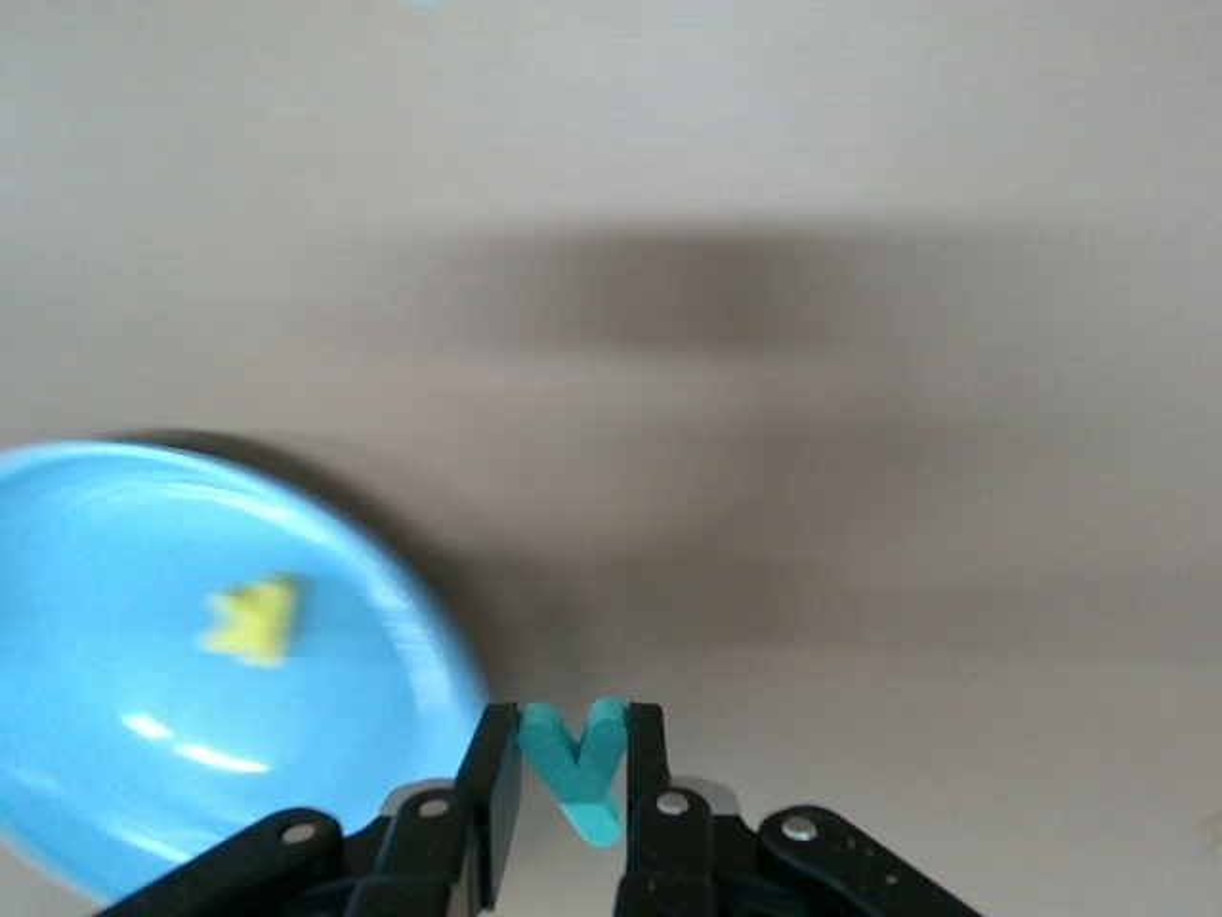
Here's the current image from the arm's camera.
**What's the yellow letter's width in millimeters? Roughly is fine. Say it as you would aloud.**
Twenty-seven millimetres

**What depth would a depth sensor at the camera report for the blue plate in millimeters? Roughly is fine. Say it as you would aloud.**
Two hundred seventy-two millimetres

